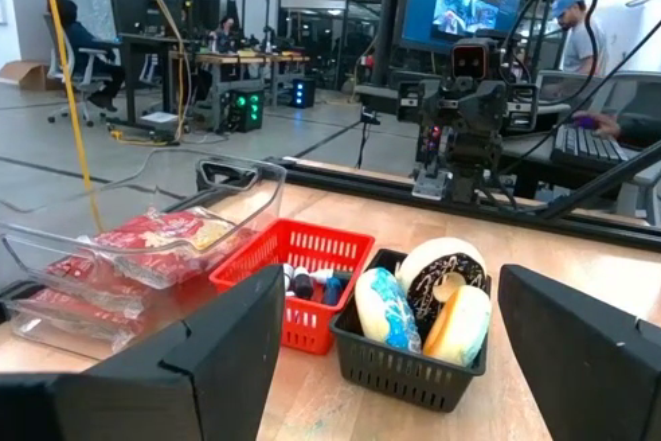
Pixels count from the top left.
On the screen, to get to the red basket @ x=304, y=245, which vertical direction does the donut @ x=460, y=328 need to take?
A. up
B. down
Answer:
A.
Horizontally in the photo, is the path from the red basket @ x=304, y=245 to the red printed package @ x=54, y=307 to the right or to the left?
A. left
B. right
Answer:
A.
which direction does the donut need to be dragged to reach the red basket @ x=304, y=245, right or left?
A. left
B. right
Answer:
A.
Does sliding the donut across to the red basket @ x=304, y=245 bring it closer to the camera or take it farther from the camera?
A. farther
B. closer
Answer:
A.
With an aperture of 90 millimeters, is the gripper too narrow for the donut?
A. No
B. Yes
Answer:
A.
